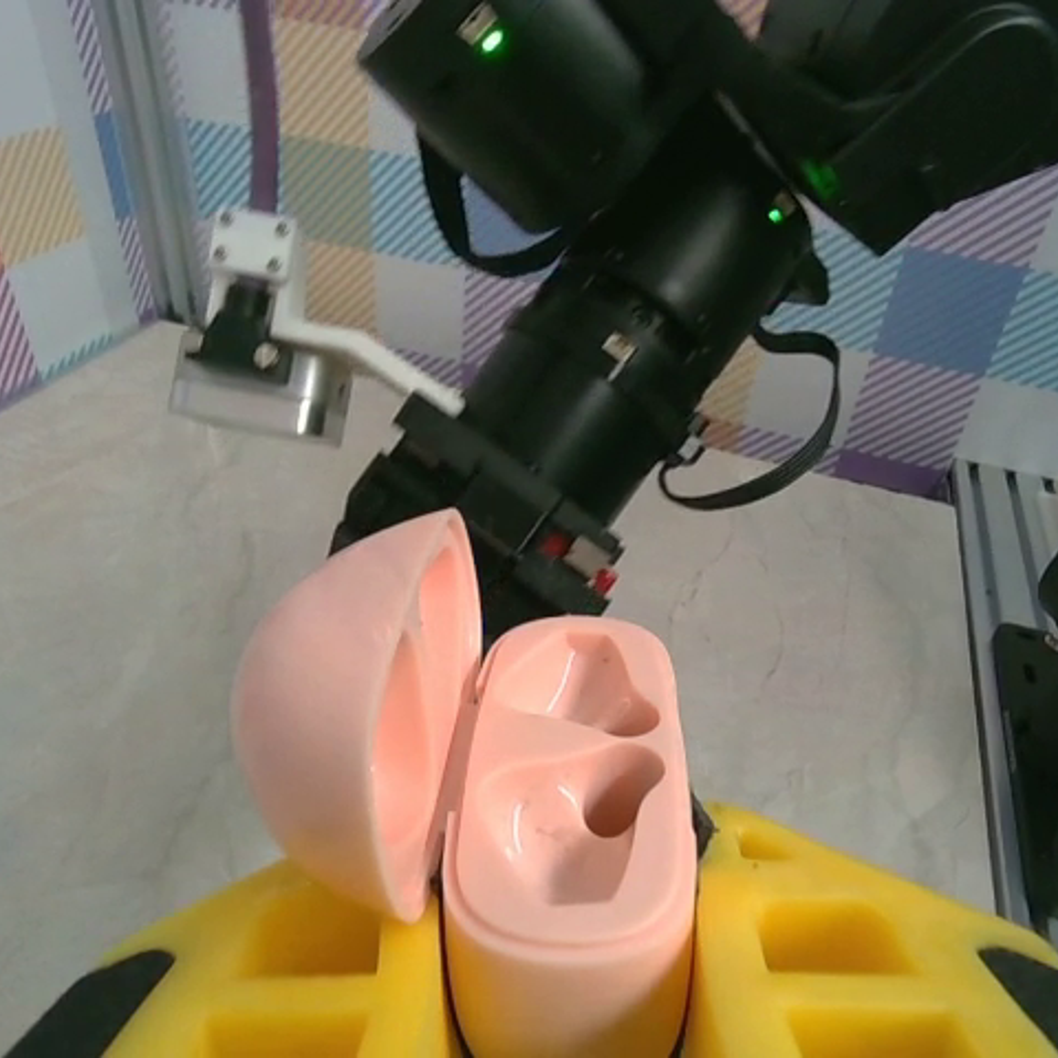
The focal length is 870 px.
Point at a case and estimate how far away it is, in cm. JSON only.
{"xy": [569, 860], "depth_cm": 7.0}
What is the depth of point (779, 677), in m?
0.499
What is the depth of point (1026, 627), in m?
0.556
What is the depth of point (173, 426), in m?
0.651
